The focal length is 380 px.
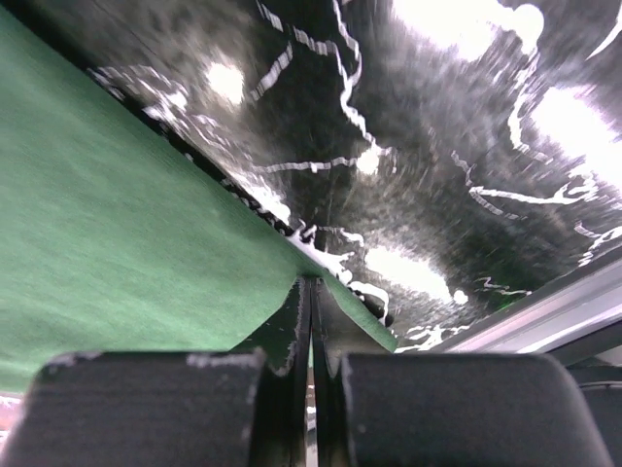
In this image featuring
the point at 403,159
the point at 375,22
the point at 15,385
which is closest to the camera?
the point at 375,22

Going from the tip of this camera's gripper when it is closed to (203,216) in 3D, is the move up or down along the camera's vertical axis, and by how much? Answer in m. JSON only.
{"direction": "up", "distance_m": 0.026}

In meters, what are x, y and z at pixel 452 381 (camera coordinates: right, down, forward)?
(0.012, 0.012, 0.033)

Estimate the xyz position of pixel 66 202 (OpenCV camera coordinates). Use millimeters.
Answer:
(-81, -11, 123)

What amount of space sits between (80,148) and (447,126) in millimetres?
104

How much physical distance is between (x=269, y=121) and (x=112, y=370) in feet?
0.270

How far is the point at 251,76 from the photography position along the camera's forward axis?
0.094m

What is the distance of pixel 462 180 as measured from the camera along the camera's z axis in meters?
0.118

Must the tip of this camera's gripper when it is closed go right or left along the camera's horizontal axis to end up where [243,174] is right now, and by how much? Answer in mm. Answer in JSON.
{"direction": "left", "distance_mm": 20}

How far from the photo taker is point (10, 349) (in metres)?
0.192

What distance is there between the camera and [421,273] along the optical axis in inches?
5.98

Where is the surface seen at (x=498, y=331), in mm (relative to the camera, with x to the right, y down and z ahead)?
(91, 46, 187)

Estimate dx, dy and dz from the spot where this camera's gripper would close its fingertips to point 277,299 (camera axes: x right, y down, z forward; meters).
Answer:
(-0.014, 0.007, 0.013)

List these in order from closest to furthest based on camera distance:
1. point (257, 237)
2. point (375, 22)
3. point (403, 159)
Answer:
point (375, 22) < point (403, 159) < point (257, 237)

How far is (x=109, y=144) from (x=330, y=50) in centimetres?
6.7

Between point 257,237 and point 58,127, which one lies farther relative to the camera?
point 257,237

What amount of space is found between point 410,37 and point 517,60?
0.090 feet

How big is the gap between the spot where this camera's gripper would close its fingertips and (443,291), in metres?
0.058

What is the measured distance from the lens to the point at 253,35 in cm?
8.8

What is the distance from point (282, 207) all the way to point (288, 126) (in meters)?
0.030

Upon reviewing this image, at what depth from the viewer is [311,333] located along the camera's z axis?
9.9 centimetres

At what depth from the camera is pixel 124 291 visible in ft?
0.521

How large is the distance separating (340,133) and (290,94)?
0.058ft

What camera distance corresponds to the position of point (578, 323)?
182mm

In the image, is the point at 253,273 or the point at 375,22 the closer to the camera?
the point at 375,22

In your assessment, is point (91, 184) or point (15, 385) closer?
point (91, 184)

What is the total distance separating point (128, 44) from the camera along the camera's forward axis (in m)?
0.089
